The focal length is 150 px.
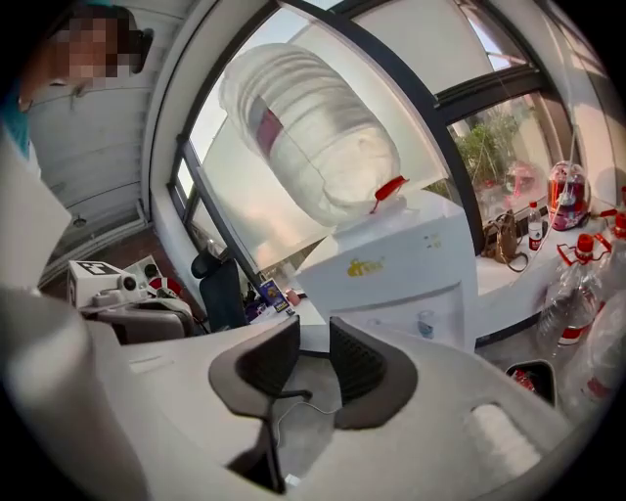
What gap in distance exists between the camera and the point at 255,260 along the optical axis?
1.389 m

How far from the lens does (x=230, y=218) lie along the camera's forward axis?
129.5 centimetres

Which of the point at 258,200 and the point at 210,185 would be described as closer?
the point at 258,200

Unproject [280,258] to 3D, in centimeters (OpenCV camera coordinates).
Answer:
(-27.8, 10.7, 122.3)

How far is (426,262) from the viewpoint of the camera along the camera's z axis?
0.538 ft

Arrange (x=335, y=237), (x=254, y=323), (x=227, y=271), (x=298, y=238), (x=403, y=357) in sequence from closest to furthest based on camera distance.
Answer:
(x=403, y=357) → (x=335, y=237) → (x=227, y=271) → (x=298, y=238) → (x=254, y=323)

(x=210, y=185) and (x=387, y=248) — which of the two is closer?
(x=387, y=248)

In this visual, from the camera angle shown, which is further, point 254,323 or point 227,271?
point 254,323

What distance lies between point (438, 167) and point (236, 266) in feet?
3.936

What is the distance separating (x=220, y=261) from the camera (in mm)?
883

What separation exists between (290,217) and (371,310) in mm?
863

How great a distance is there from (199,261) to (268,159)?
1.026 m

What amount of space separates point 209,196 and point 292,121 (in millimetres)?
1465

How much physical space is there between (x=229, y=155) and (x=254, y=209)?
1.683ft

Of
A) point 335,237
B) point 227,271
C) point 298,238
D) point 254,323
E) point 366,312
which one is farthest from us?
point 254,323

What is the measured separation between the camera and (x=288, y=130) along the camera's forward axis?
0.664ft

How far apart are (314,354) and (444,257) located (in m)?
1.172

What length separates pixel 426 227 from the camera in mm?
150

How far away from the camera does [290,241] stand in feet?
3.591

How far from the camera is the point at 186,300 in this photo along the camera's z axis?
203.7 centimetres

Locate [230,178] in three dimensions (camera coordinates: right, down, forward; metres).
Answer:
(-0.700, -0.571, 1.092)

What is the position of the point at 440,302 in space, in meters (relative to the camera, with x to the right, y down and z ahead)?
(0.200, 0.089, 0.182)

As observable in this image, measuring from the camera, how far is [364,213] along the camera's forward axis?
0.235m
